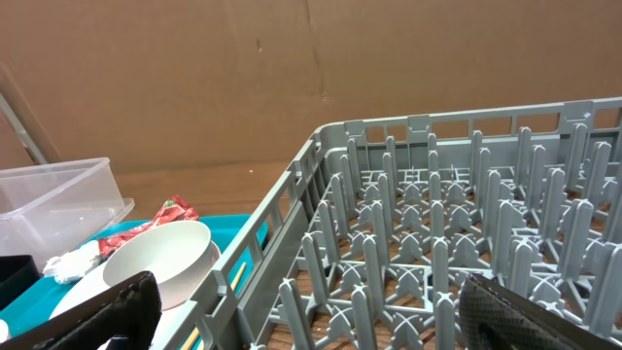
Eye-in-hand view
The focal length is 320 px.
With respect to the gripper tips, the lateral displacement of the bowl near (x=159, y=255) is 193 millimeters to the left.
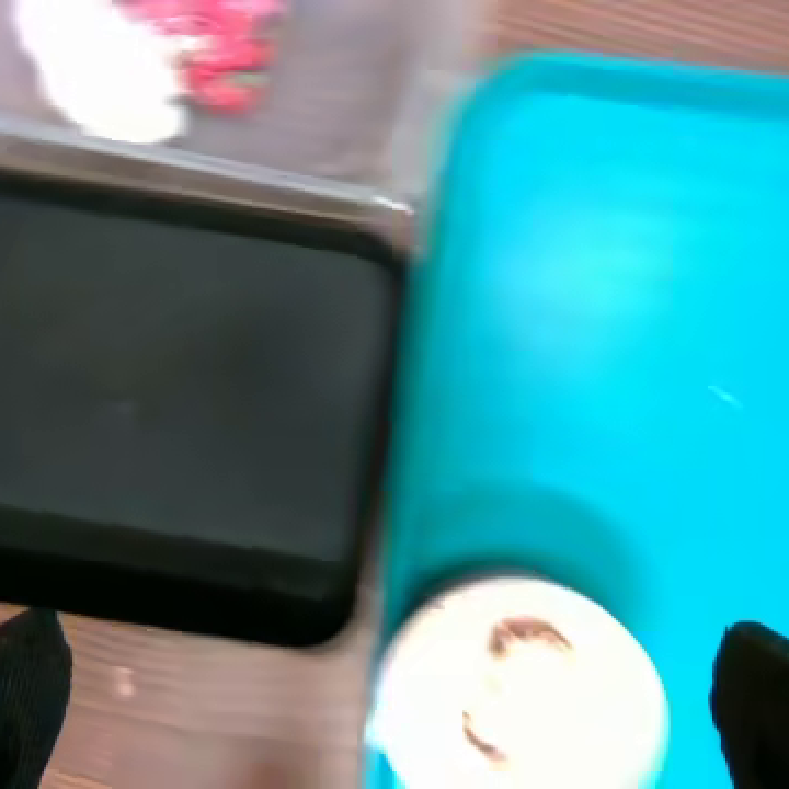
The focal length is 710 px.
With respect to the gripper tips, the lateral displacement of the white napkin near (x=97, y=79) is 132 millimeters to the left.
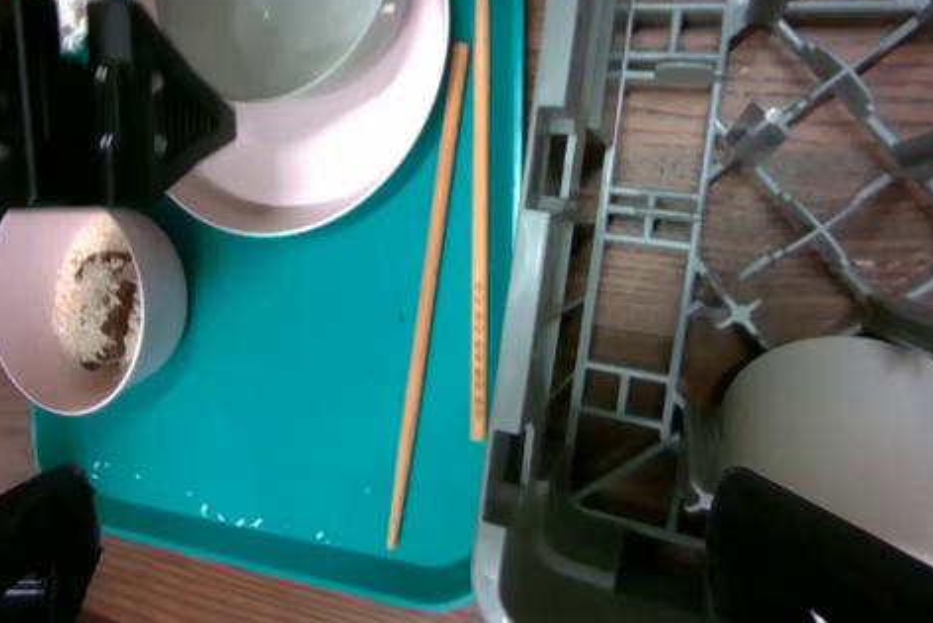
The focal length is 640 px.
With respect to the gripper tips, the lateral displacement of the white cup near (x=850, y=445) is 123 millimeters to the right.
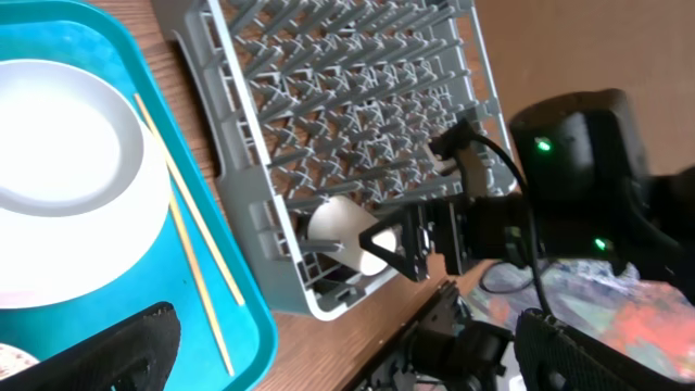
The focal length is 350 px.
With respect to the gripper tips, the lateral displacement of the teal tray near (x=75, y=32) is 250 millimeters to the left.
